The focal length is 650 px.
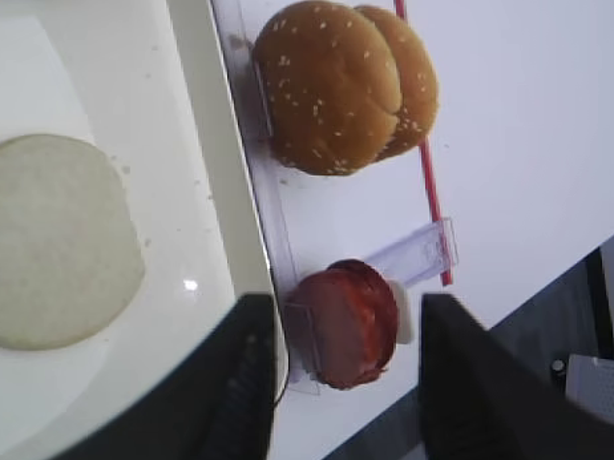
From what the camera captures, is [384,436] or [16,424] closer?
[16,424]

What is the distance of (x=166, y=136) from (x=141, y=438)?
0.886 ft

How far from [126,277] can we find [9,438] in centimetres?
8.0

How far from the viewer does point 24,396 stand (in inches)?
11.44

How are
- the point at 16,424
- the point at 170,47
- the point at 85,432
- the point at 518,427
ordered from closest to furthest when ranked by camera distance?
the point at 518,427 < the point at 16,424 < the point at 85,432 < the point at 170,47

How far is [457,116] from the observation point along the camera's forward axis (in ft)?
1.65

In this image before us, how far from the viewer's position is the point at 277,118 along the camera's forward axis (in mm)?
329

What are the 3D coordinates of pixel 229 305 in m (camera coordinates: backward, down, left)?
(-0.361, 0.041, 0.042)

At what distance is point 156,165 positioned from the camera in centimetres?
32.7

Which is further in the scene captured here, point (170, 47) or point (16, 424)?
point (170, 47)

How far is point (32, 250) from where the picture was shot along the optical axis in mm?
288

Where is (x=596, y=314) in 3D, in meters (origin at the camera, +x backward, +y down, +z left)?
(-2.233, 0.292, -1.000)

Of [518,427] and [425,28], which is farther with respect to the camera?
[425,28]

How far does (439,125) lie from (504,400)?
1.390 feet

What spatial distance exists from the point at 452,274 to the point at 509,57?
201 mm

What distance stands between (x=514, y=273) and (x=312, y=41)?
1.115 feet

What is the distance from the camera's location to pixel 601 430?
0.07m

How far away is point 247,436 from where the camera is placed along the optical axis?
0.317ft

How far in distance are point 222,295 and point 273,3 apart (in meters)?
0.17

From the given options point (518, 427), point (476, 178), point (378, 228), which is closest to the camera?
point (518, 427)

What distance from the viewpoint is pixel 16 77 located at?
28.1 cm

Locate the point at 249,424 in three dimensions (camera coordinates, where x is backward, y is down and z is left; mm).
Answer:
(-97, 28, 8)

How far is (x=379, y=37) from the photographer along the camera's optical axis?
30.2 centimetres
